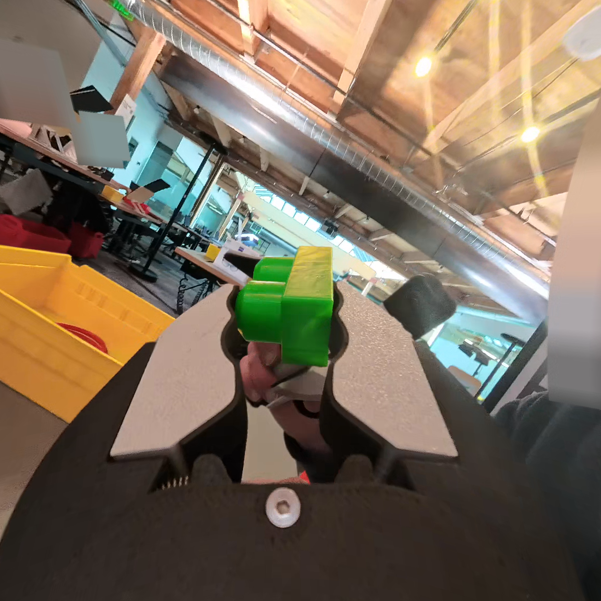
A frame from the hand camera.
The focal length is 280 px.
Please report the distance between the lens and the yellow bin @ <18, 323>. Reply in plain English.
Approximately 0.29 m.
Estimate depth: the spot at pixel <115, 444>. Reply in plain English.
Close to 0.06 m.
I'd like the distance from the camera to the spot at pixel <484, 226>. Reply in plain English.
The spot at pixel <484, 226> sits about 4.47 m away.
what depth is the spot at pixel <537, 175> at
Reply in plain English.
3.49 m from the camera.
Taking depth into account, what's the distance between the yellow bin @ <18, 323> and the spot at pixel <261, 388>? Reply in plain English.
~0.28 m
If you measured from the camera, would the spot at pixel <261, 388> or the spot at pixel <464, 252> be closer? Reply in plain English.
The spot at pixel <261, 388>, it seems.
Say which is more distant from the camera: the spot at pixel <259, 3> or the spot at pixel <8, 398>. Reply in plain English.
I'd go with the spot at pixel <259, 3>.
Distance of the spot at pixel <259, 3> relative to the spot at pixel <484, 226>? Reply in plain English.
Around 4.02 m.
